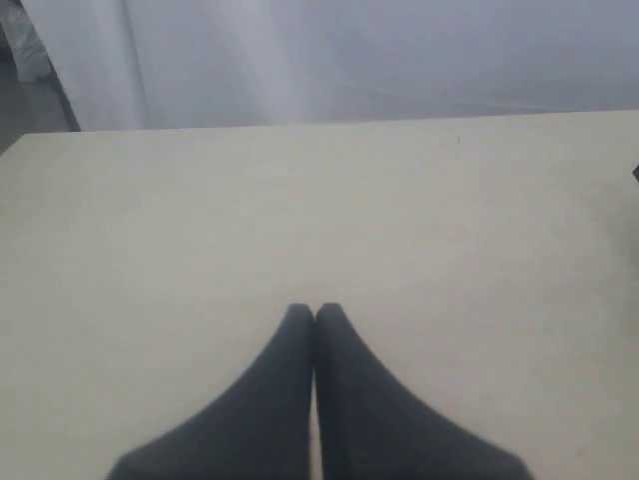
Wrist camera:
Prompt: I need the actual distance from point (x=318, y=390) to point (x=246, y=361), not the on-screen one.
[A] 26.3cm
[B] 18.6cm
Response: [A] 26.3cm

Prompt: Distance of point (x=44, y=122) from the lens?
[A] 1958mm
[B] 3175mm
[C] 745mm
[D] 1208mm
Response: [D] 1208mm

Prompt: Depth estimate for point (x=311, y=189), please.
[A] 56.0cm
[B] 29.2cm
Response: [A] 56.0cm

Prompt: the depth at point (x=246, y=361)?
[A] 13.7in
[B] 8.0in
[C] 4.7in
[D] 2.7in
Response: [A] 13.7in

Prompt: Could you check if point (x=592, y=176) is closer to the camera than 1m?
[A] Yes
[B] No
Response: [A] Yes

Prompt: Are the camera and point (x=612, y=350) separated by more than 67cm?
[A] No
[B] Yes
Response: [A] No

